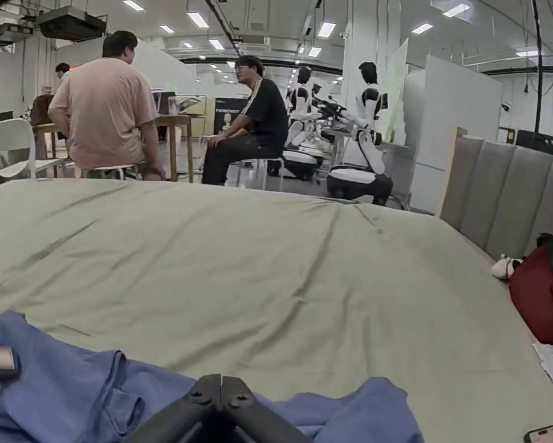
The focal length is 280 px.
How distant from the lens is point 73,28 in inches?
172.52

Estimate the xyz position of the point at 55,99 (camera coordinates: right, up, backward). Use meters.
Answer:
(-1.195, 0.748, -1.162)

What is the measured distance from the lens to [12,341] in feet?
0.635

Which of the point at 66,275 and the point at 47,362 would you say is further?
the point at 66,275

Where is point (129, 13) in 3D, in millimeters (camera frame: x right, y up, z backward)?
(-3436, 5577, -5373)

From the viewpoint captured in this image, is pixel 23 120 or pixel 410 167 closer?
pixel 23 120

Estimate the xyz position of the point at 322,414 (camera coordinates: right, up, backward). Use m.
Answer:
(0.047, -0.166, -0.208)

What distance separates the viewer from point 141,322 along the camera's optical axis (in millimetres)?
310

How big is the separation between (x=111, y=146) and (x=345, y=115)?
2.208m

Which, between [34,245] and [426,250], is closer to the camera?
[34,245]

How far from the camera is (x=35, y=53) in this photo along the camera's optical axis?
4499mm

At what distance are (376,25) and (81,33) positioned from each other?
6.613 metres

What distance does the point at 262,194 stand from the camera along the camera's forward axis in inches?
38.72

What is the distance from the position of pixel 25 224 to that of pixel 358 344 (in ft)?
2.545

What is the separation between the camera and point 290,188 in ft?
11.144

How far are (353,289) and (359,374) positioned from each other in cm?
18.7

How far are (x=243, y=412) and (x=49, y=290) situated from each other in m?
0.418

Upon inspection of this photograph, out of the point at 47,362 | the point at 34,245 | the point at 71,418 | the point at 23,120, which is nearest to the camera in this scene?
the point at 71,418

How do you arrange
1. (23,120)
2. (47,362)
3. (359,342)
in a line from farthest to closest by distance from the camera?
(23,120), (359,342), (47,362)

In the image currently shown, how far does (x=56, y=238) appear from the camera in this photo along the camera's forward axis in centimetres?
47.5

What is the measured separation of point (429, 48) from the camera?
17.877 ft

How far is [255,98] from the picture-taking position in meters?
1.961

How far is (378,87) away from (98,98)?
2.594 meters
